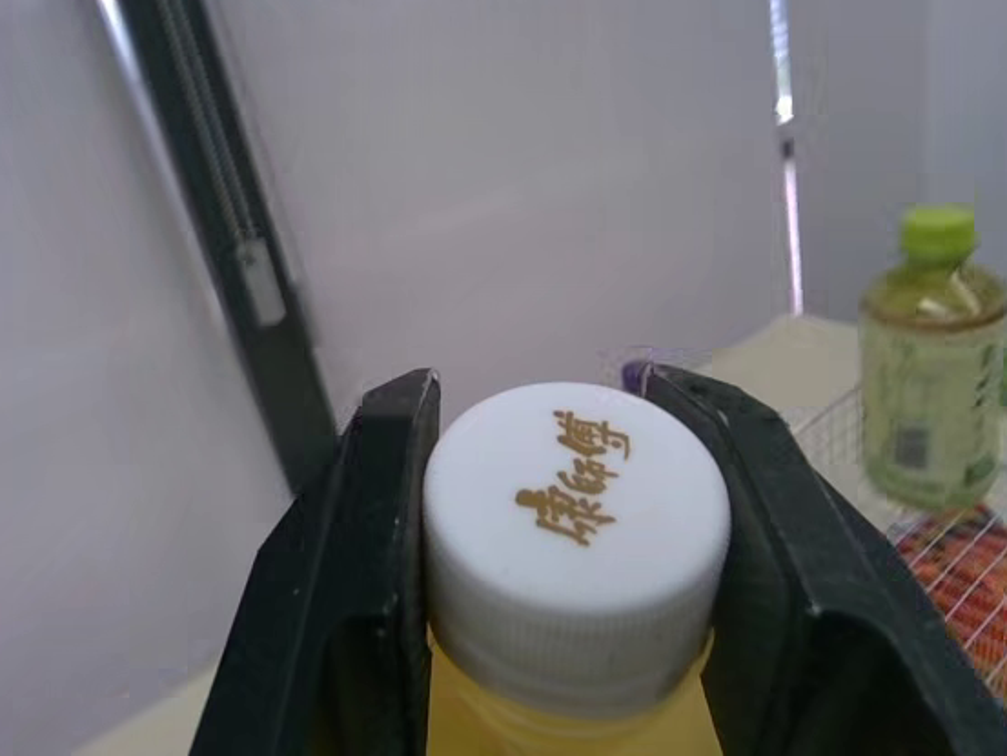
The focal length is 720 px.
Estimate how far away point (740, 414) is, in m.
0.08
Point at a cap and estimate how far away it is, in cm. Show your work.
Location: (578, 505)
Edges: (577, 385), (577, 715)
Size in pixels = 715 - 385 = 330 px
Actual size: about 3.4 cm
Distance = focal length * actual size / size in pixels = 720 * 3.4 / 330 = 7.4 cm
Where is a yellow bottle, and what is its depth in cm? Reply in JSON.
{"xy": [935, 314], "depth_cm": 33.5}
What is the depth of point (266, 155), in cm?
59.5
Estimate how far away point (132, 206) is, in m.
0.55
